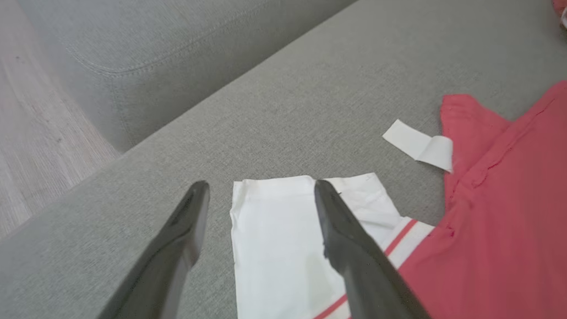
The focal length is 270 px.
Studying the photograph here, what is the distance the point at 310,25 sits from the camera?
0.446 metres

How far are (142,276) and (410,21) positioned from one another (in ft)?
1.256

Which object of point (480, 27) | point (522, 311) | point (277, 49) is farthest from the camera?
point (277, 49)

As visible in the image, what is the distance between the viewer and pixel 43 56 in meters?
0.709

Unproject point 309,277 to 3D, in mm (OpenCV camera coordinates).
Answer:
(18, 84, 190)

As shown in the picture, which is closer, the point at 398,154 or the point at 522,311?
the point at 522,311

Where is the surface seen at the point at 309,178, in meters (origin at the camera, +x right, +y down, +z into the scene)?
(0.020, 0.016, 0.222)

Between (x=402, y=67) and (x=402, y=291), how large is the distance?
10.99 inches

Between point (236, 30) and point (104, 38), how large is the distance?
171mm

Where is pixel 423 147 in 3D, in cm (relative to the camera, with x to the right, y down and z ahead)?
(12.2, -1.0, 24.6)

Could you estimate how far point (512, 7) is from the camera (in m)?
0.364

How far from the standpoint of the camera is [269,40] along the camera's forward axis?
16.13 inches

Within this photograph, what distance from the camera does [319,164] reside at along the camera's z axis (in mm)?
234

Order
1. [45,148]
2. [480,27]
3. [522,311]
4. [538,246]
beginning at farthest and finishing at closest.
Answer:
[45,148], [480,27], [538,246], [522,311]

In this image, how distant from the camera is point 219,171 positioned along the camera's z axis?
228mm

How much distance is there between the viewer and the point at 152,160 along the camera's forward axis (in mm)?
239

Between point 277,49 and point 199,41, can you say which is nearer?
point 199,41

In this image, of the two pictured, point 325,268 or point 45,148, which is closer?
point 325,268

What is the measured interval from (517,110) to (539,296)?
0.608ft

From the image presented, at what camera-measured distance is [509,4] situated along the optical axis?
0.367 meters

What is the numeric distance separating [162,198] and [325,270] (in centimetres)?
14.0

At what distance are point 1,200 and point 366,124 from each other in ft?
2.572

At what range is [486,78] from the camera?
0.294 metres
